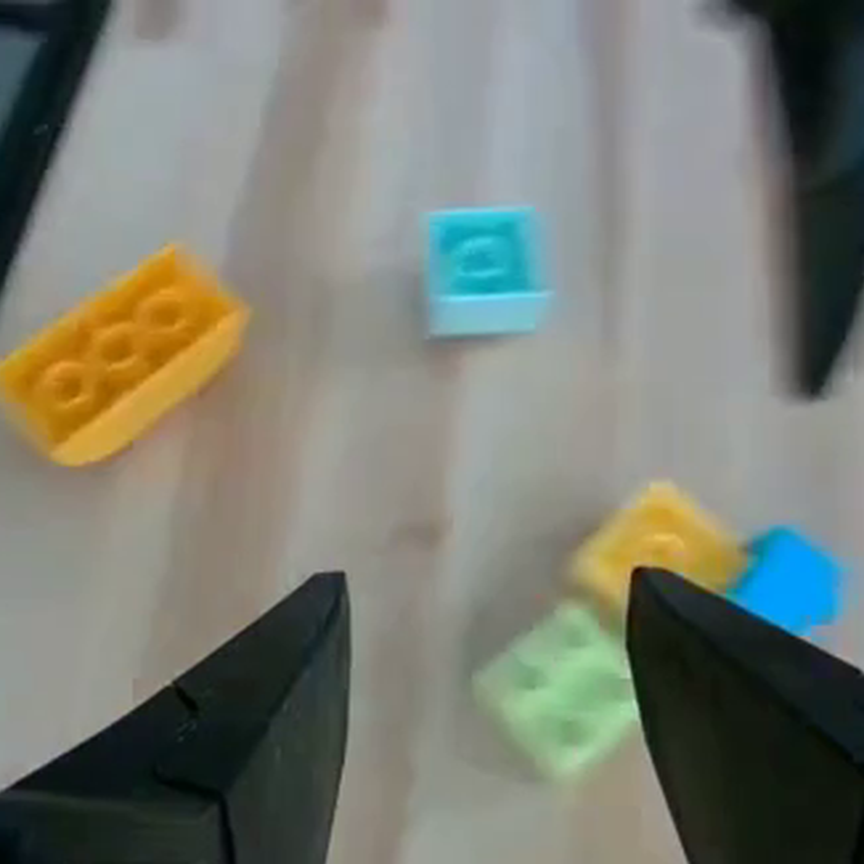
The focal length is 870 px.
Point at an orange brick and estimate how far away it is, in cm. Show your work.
Pixel: (115, 356)
Endpoints: (22, 434), (222, 286)
Size in the image = √((222 - 22)² + (434 - 286)²) = 249 px
True size ≈ 6.5 cm
Distance = focal length × true size / size in the image = 870 × 6.5 / 249 = 22.7 cm
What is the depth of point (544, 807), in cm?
21.5
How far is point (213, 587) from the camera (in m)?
0.23
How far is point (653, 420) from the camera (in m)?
0.26
